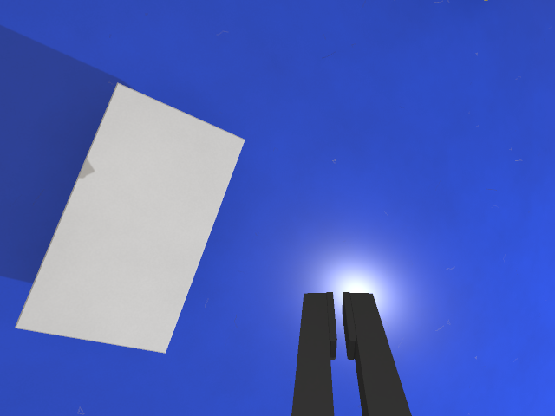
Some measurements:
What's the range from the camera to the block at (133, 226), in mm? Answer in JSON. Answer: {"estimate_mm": 148}
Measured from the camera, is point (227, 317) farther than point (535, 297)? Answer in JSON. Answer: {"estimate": false}
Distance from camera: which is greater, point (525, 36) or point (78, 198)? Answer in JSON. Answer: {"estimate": "point (525, 36)"}
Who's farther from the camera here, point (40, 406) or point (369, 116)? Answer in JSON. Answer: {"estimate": "point (369, 116)"}
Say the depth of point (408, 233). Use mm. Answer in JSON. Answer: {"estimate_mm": 262}
